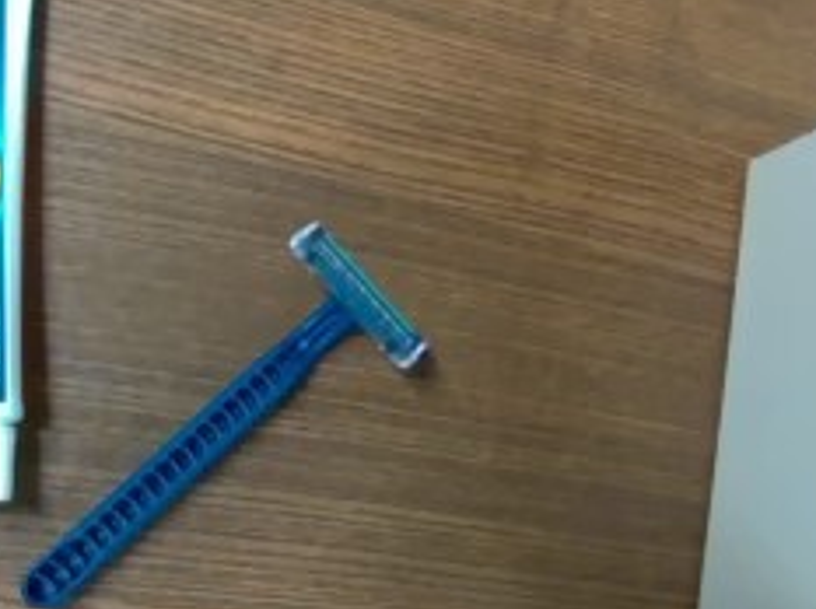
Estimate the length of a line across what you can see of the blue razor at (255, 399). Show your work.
Actual size ≈ 10.9 cm
Edges: (48, 607), (372, 283)
Size in pixels = √((372 − 48)² + (607 − 283)²) = 458 px
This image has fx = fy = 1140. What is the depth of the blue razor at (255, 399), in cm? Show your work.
Depth = focal length × actual size ÷ size in pixels = 1140 × 10.9 ÷ 458 = 27.1 cm
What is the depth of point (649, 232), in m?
0.330
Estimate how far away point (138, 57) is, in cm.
29.4
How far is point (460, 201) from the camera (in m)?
0.315
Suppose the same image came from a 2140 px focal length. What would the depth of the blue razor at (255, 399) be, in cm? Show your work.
Depth = focal length × actual size ÷ size in pixels = 2140 × 10.9 ÷ 458 = 50.9 cm
